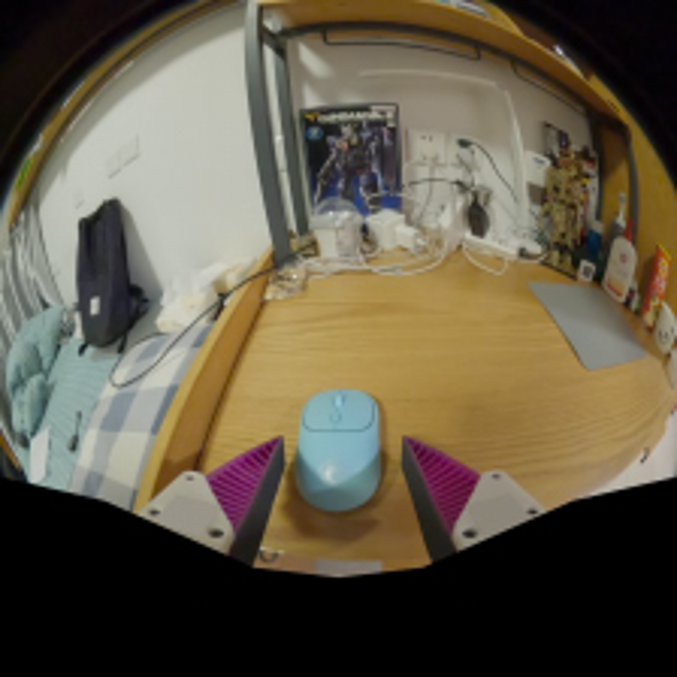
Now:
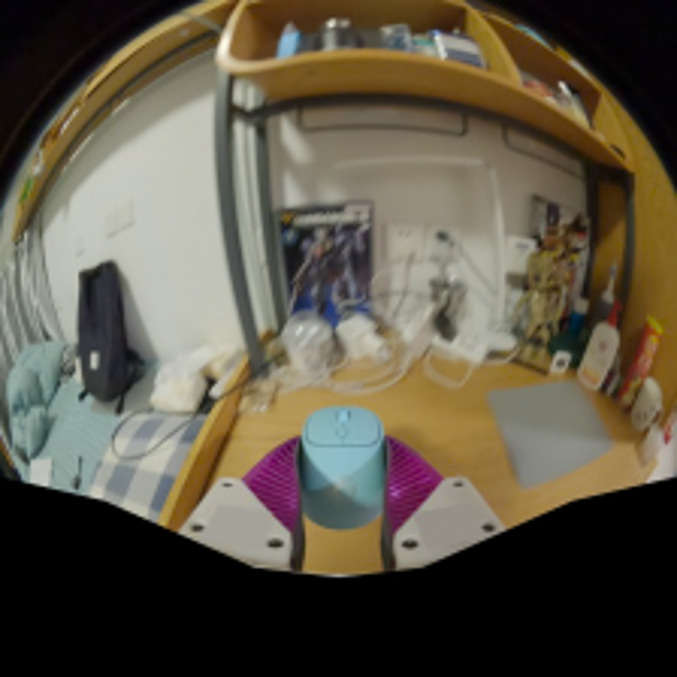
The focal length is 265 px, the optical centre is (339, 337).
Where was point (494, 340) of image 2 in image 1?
[522, 241]
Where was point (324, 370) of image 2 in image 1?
[358, 256]
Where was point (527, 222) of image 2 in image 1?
[541, 142]
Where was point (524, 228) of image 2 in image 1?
[539, 146]
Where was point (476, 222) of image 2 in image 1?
[494, 135]
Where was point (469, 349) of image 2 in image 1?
[503, 243]
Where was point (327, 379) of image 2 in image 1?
[363, 264]
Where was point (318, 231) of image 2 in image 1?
[344, 127]
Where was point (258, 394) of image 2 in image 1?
[286, 281]
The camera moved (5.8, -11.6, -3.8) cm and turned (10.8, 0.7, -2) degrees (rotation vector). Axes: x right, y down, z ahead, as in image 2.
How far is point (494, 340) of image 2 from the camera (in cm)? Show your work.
Match in image 1: (522, 241)
Lens distortion: too large to triangulate
Depth ≈ 54.0 cm
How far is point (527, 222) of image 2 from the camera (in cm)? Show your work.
Match in image 1: (541, 142)
Lens distortion: too large to triangulate
Depth ≈ 49.0 cm
